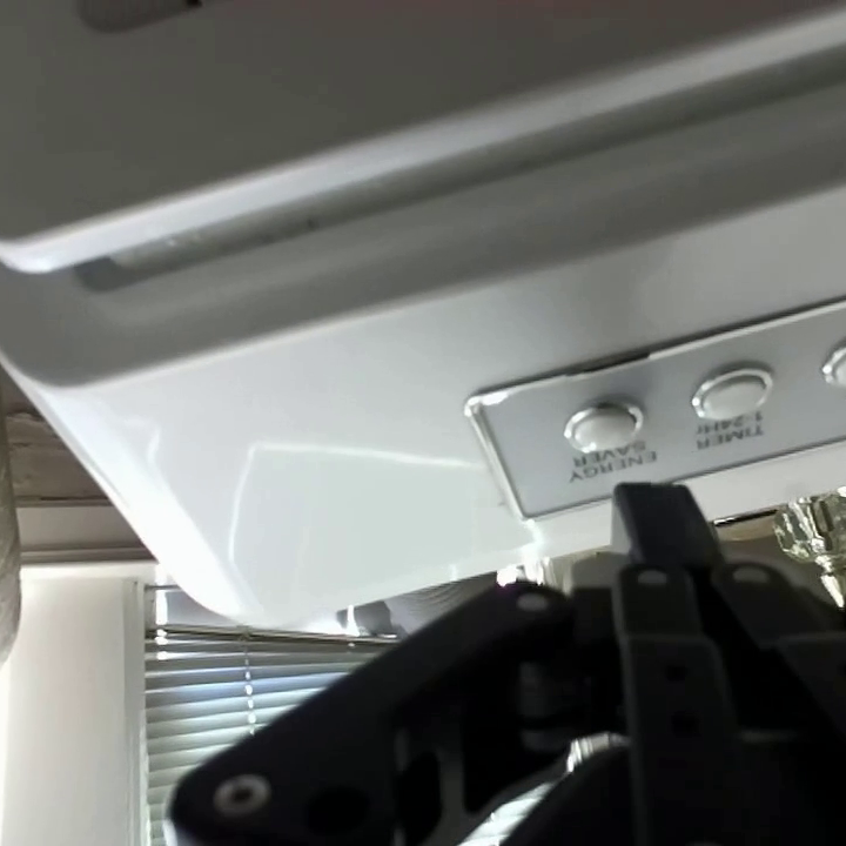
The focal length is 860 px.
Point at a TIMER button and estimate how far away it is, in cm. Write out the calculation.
Pixel: (731, 394)
Endpoints: (695, 409), (772, 380)
Size in the image = √((772 - 695)² + (409 - 380)²) = 82 px
Real size ≈ 1.5 cm
Distance = focal length · real size / size in the image = 860 · 1.5 / 82 = 15.7 cm
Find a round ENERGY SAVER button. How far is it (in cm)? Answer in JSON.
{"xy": [604, 428], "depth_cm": 17.0}
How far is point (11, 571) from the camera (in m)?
0.711
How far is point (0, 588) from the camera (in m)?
0.695
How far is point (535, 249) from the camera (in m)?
0.136
